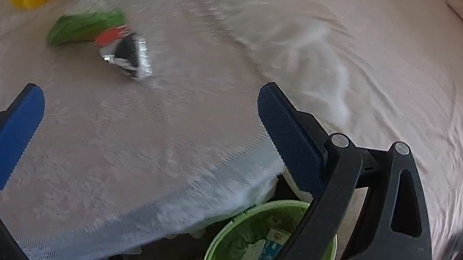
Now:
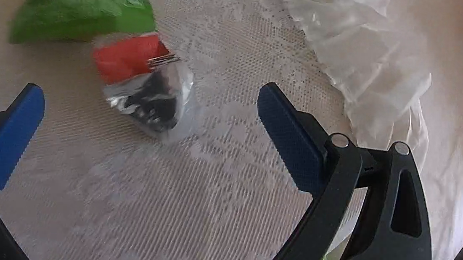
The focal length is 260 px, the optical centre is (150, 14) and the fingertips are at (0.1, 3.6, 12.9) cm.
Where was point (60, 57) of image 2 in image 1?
[79, 51]
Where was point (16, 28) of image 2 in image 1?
[51, 38]
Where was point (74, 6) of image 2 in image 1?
[83, 19]
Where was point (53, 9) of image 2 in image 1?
[72, 23]
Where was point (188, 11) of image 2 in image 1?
[147, 16]
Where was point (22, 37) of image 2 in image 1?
[56, 41]
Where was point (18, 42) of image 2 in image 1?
[54, 44]
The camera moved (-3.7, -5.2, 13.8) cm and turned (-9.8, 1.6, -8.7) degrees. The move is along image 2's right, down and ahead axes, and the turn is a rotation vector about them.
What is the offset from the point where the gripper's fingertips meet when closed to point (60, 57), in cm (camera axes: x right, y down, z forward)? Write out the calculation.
Match in image 1: (79, 51)
Lens distortion: small
Corrected for the turn = (79, 51) rotated by (9.8, -1.6, 8.7) degrees = (70, -5)
Parallax in y = -5 - 57 = -62 px
Pixels from centre = -5 - 14 = -19 px
Depth = (focal length · move down - pixels from centre · move ahead) / parallax = (260 · (-5.2) - (-19) · 13.8) / (-62) = (-1352 - (-262.2)) / (-62) = -1089.8 / (-62) = 17.6 cm
Right of the camera ≈ -6.4 cm
Down from the camera ≈ 3.1 cm
Offset = (right, down, depth) - fingertips = (-6.4, 3.1, 17.6) - (0.1, 3.6, 12.9) = (-6.5, -0.5, 4.7) cm
Is that point where the fingertips would close? no
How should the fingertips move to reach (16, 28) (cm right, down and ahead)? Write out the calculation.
Match in image 1: (51, 38)
Lens distortion: large, but it has little effect on this depth
Corrected for the turn = (51, 38) rotated by (9.8, -1.6, 8.7) degrees = (43, -22)
Parallax in y = -22 - 28 = -50 px
Pixels from centre = -22 - 14 = -36 px
Depth = (focal length · move down - pixels from centre · move ahead) / parallax = (260 · (-5.2) - (-36) · 13.8) / (-50) = (-1352 - (-496.8)) / (-50) = -855.2 / (-50) = 17.1 cm
Right of the camera ≈ -9.8 cm
Down from the camera ≈ 1.0 cm
Offset = (right, down, depth) - fingertips = (-9.8, 1.0, 17.1) - (0.1, 3.6, 12.9) = (-9.9, -2.6, 4.2) cm
Is that point where the fingertips would close? no
